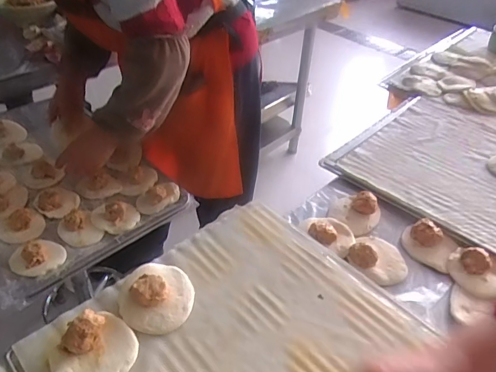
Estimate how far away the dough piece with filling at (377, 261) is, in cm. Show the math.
Opposite edges: (355, 239), (406, 276)
Real size ≈ 10.0 cm
Size in the image = √((406 − 355)² + (276 − 239)²) = 63 px
Focal length ≈ 420 px
Distance from the camera = focal length × real size ÷ size in the image = 420 × 10.0 ÷ 63 = 66.7 cm
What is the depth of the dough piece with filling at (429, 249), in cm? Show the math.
Opposite edges: (402, 233), (448, 272)
Real size ≈ 9.8 cm
Size in the image = √((448 − 402)² + (272 − 233)²) = 60 px
Distance from the camera = focal length × real size ÷ size in the image = 420 × 9.8 ÷ 60 = 68.6 cm
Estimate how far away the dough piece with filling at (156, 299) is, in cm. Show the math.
Opposite edges: (118, 299), (194, 299)
Real size ≈ 9.6 cm
Size in the image = 194 − 118 = 76 px
Distance from the camera = focal length × real size ÷ size in the image = 420 × 9.6 ÷ 76 = 53.1 cm
